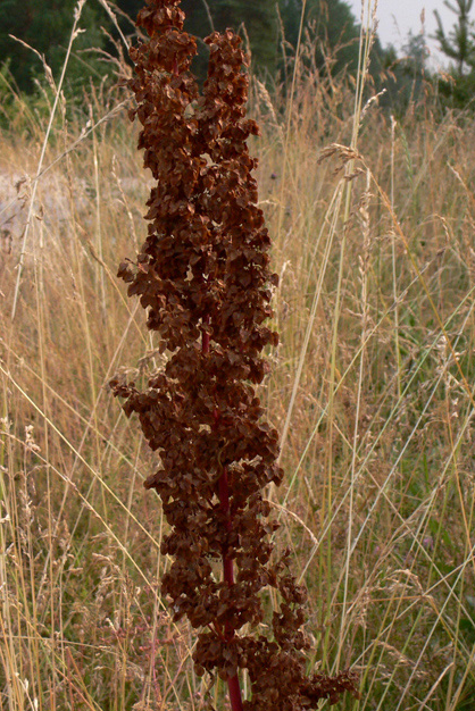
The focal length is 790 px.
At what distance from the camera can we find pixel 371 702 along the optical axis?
5.74 feet

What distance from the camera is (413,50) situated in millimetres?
6796

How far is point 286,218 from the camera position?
421 centimetres

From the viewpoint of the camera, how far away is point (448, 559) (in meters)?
2.06

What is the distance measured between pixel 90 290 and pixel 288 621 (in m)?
2.51

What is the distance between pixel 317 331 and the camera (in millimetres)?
2589

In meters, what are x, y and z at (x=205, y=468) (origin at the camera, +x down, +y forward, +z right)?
(0.14, 0.98, -0.04)

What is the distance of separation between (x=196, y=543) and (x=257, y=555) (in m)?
0.08

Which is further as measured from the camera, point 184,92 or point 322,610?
point 322,610

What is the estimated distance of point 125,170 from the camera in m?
5.31

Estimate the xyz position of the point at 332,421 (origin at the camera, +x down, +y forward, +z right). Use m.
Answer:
(0.15, 1.80, 0.21)

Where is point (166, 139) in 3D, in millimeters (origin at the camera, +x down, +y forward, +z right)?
(-249, 889, -82)

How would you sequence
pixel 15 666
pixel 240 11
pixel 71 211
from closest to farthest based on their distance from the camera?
pixel 15 666 → pixel 71 211 → pixel 240 11

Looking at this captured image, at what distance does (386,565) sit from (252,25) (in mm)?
34545

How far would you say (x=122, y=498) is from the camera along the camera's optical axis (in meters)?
2.37

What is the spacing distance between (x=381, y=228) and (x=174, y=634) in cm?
250

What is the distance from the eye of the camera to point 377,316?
10.4 ft

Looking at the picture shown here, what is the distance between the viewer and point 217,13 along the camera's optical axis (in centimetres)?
3431

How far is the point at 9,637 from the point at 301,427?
944 millimetres

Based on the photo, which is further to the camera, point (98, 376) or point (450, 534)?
point (98, 376)

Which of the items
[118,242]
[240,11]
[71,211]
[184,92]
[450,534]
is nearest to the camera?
[184,92]

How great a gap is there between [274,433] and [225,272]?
0.67 ft

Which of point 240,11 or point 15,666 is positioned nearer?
point 15,666
